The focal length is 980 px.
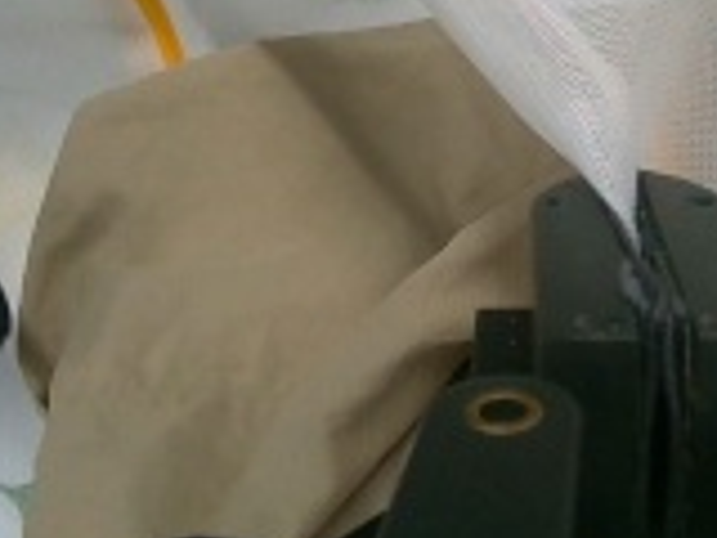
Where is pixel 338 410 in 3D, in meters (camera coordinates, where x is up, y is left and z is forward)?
(-0.015, 0.002, 0.111)

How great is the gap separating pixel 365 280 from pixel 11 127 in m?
0.147

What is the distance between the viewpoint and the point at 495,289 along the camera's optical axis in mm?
121

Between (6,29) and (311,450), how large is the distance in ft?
0.654

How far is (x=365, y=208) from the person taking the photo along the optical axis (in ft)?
0.621

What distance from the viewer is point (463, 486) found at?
0.217 feet

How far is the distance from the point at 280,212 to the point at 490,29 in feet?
0.224

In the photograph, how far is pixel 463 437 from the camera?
0.071m

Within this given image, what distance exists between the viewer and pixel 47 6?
0.263 meters

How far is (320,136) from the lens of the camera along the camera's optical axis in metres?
0.199

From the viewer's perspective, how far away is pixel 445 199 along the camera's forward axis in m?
0.182

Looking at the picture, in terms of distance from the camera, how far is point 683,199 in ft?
0.362

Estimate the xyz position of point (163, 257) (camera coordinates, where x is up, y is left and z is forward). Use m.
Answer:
(0.002, 0.035, 0.191)

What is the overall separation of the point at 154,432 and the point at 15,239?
11.9cm

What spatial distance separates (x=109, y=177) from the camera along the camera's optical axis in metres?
0.202

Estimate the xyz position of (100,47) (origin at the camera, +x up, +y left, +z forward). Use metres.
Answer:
(0.059, 0.066, 0.271)
